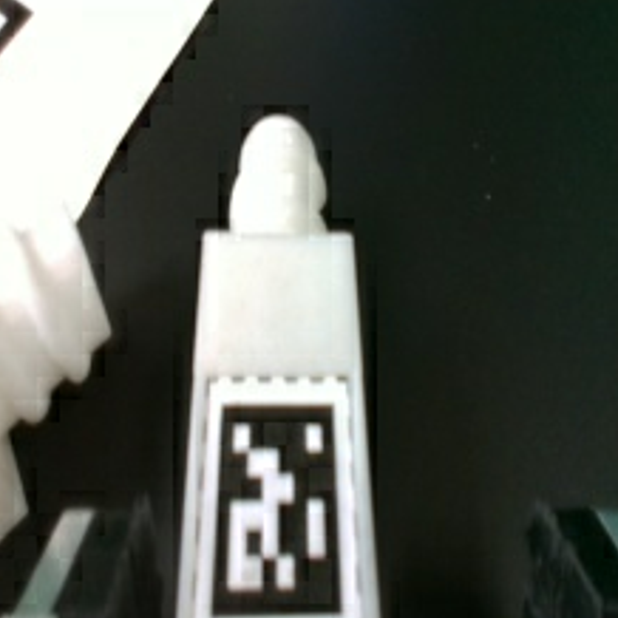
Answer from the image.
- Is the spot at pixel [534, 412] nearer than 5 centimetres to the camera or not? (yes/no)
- No
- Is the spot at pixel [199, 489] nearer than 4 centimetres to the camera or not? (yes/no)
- No
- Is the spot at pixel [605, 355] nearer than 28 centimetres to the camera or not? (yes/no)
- Yes
